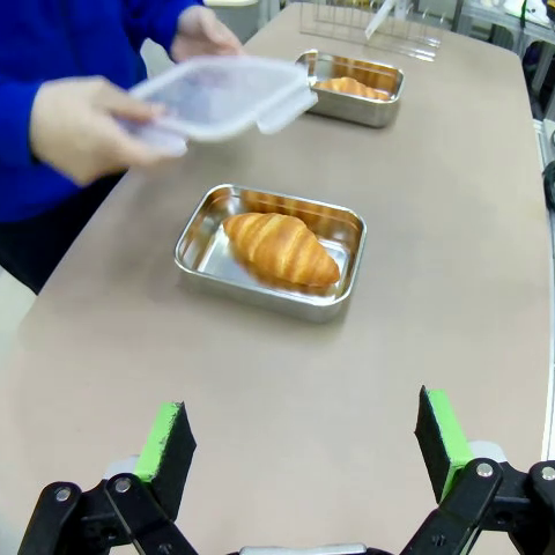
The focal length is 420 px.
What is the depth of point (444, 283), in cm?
46.8
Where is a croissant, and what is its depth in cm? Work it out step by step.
Location: (278, 243)
Opposite edges: (225, 229), (335, 262)
Size in the image = sqrt((335 - 225)^2 + (262 - 229)^2) = 115 px
True size ≈ 13.0 cm
Distance = focal length * true size / size in the image = 420 * 13.0 / 115 = 47.5 cm
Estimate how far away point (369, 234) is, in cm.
50.5
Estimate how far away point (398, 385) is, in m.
0.40
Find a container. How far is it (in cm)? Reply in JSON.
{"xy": [339, 237], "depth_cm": 48.0}
